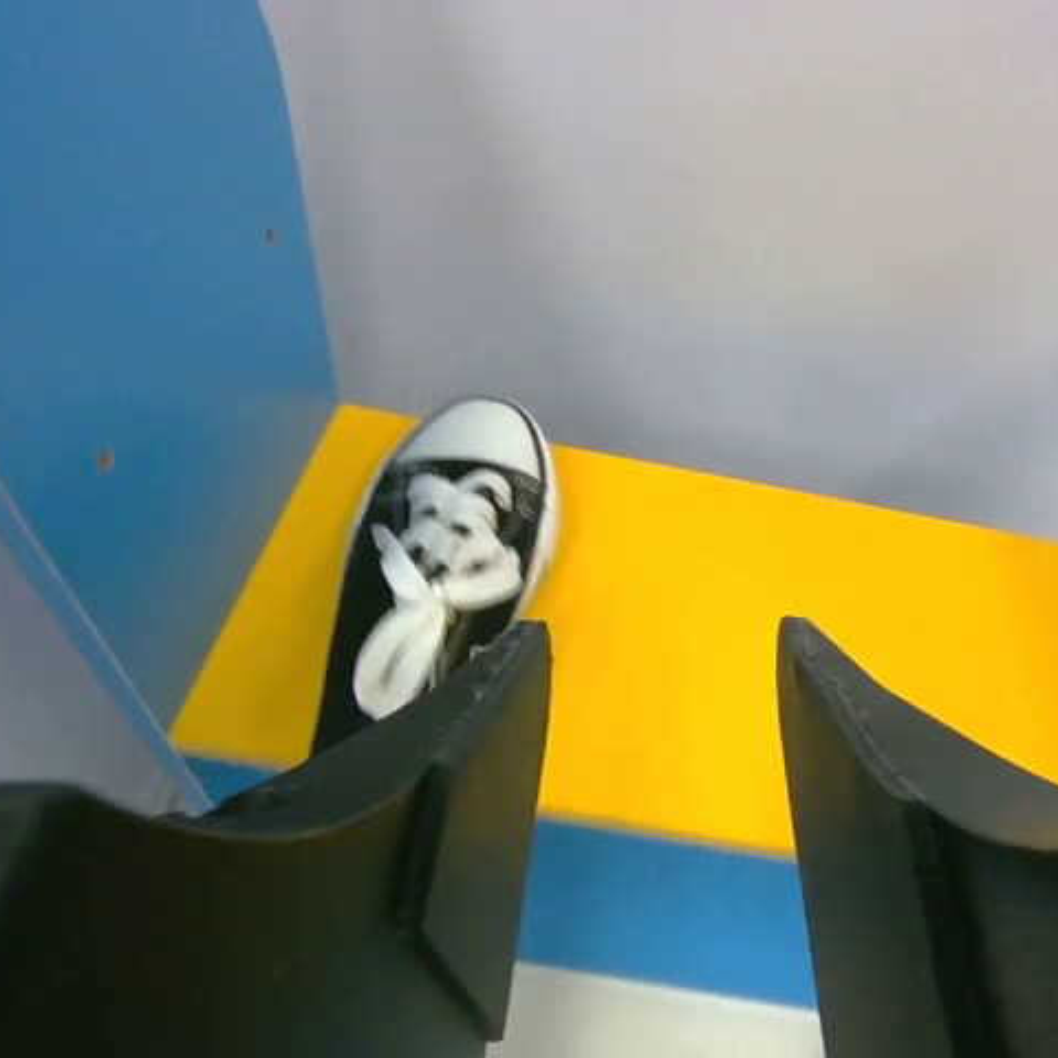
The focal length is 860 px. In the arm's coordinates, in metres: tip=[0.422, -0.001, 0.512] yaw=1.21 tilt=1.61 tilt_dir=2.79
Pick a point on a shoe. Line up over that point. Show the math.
Shoe: pixel (459, 519)
Spot straight below the gripper: (567, 982)
Gap right in the image ≈ -0.060 m
Gap up in the image ≈ 0.144 m
Image right, in the arm's axes = (cos(yaw), sin(yaw)) = (cos(1.21), sin(1.21)) = (0.353, 0.936)
Image up, in the arm's axes = (-sin(yaw), cos(yaw)) = (-0.936, 0.353)
Move = gap right × image right + gap up × image up = -0.060 × (0.353, 0.936) + 0.144 × (-0.936, 0.353) = (-0.156, -0.005) m
Goal = tip + move = (0.422, -0.001) + (-0.156, -0.005) = (0.266, -0.006) m
Distance to move = √((-0.156)² + (-0.005)²) = 0.156 m
Lined up before the move (within 0.02 m)? 0.156 ≥ 0.02, so no
